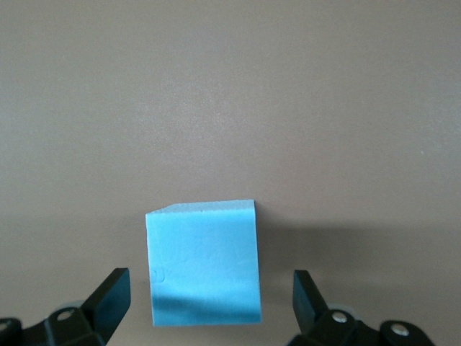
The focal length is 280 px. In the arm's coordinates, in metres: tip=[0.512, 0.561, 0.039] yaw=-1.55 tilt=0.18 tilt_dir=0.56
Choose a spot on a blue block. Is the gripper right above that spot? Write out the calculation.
Blue block: at (202, 249)
Where the gripper would land: (214, 275)
Gap right in the image ≈ -0.004 m
Gap up in the image ≈ 0.019 m
Image right, in the arm's axes = (cos(yaw), sin(yaw)) = (cos(-1.55), sin(-1.55)) = (0.021, -1.000)
Image up, in the arm's axes = (-sin(yaw), cos(yaw)) = (1.000, 0.021)
Move = gap right × image right + gap up × image up = -0.004 × (0.021, -1.000) + 0.019 × (1.000, 0.021) = (0.019, 0.004) m
Target = tip + move = (0.512, 0.561) + (0.019, 0.004) = (0.531, 0.565) m
Distance to move = √(0.019² + 0.004²) = 0.019 m
Lined up (within 0.02 m)? 0.019 < 0.02, so yes
